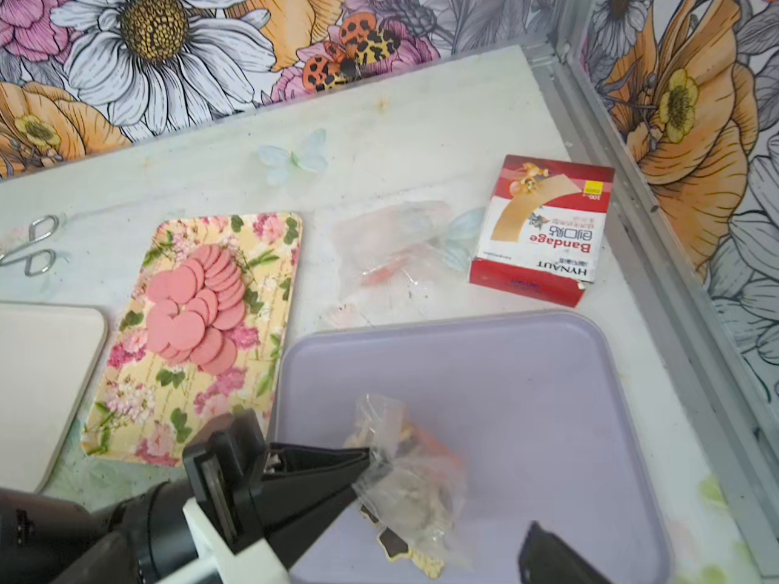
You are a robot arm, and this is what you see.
<question>Find: distance between gripper tips and the purple tray at [546, 411]. (in cm) Number only.</question>
<answer>32.9</answer>
